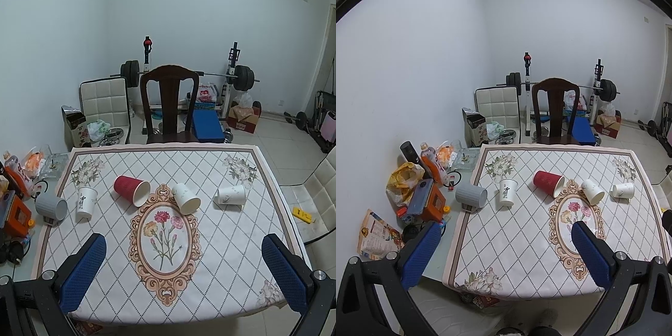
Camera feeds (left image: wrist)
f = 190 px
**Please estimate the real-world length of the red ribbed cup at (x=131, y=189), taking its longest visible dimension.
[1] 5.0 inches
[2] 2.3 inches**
[1] 5.0 inches

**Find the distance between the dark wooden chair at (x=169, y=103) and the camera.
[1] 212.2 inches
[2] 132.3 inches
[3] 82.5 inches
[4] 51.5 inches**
[4] 51.5 inches

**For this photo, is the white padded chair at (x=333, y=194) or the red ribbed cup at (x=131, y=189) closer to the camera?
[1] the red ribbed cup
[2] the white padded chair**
[1] the red ribbed cup

